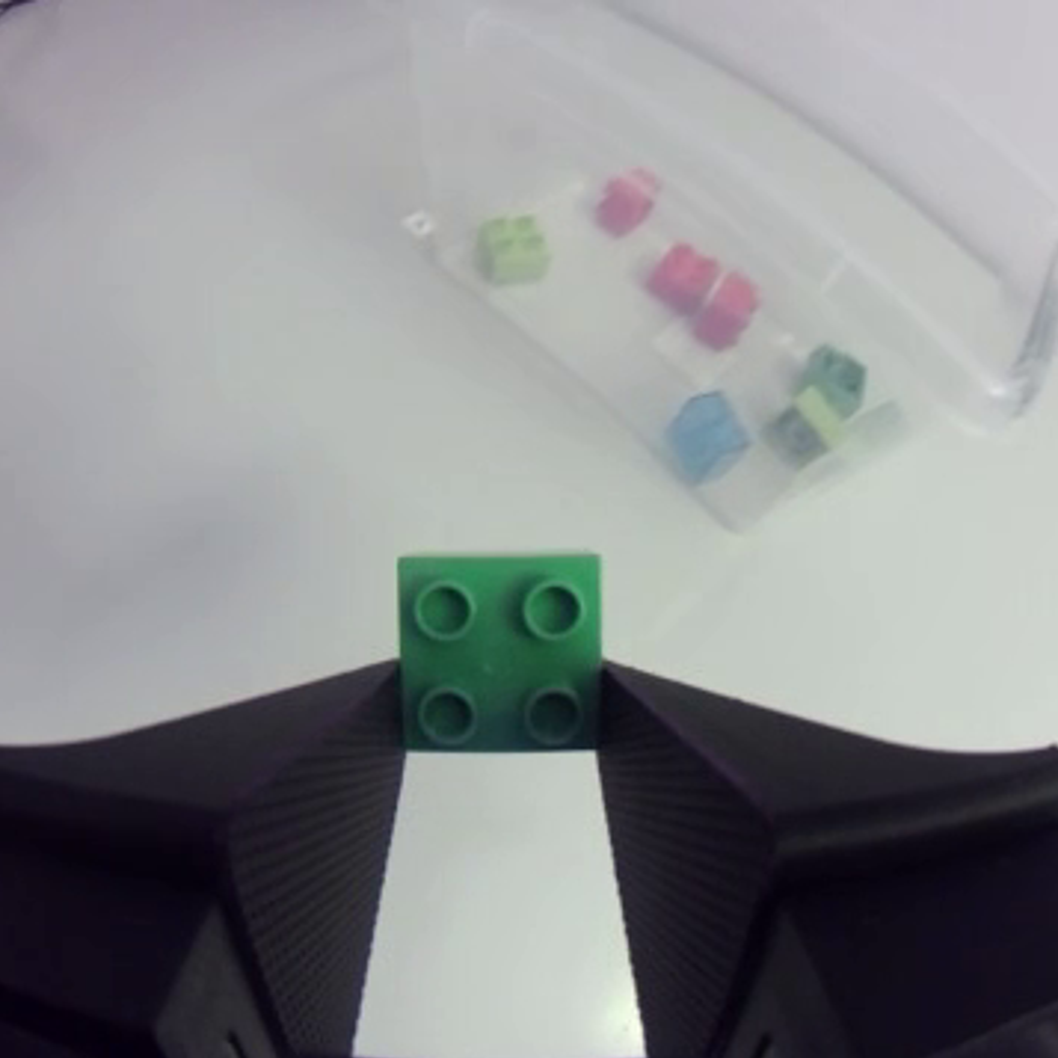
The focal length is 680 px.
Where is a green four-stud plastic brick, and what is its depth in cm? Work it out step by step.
Position in the image: (499, 611)
Edge pixels: (402, 656), (601, 652)
Apparent size = √((601 − 402)² + (656 − 652)²) = 199 px
Real size ≈ 2.9 cm
Distance = focal length × real size / apparent size = 680 × 2.9 / 199 = 9.9 cm
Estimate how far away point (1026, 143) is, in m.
0.360
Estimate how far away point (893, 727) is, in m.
0.284
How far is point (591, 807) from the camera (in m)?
0.256
